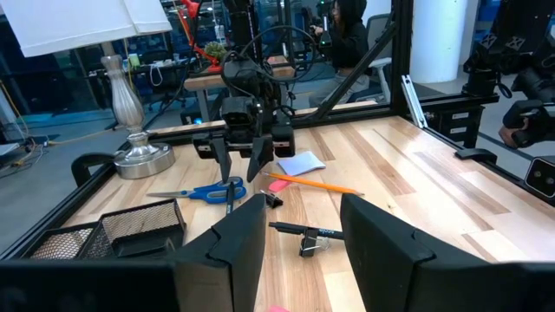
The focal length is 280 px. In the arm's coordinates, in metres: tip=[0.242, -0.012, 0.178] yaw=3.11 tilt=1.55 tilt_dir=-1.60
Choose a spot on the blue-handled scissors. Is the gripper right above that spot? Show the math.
Blue-handled scissors: pixel (211, 193)
Going straight down, the gripper lands: below the image
Gap right in the image ≈ -0.144 m
Gap up in the image ≈ 0.329 m
Image right, in the arm's axes = (cos(yaw), sin(yaw)) = (cos(3.11), sin(3.11)) = (-1.000, 0.032)
Image up, in the arm's axes = (-sin(yaw), cos(yaw)) = (-0.032, -1.000)
Move = gap right × image right + gap up × image up = -0.144 × (-1.000, 0.032) + 0.329 × (-0.032, -1.000) = (0.133, -0.334) m
Goal = tip + move = (0.242, -0.012) + (0.133, -0.334) = (0.375, -0.346) m
Length of the move = √(0.133² + (-0.334)²) = 0.360 m
Lined up (within 0.02 m)? 0.360 ≥ 0.02, so no
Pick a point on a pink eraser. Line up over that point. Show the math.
Pink eraser: pixel (278, 185)
Going straight down, the gripper lands: below the image
Gap right in the image ≈ -0.030 m
Gap up in the image ≈ 0.354 m
Image right, in the arm's axes = (cos(yaw), sin(yaw)) = (cos(3.11), sin(3.11)) = (-1.000, 0.032)
Image up, in the arm's axes = (-sin(yaw), cos(yaw)) = (-0.032, -1.000)
Move = gap right × image right + gap up × image up = -0.030 × (-1.000, 0.032) + 0.354 × (-0.032, -1.000) = (0.019, -0.355) m
Goal = tip + move = (0.242, -0.012) + (0.019, -0.355) = (0.261, -0.367) m
Length of the move = √(0.019² + (-0.355)²) = 0.356 m
Lined up already (within 0.02 m)? 0.356 ≥ 0.02, so no
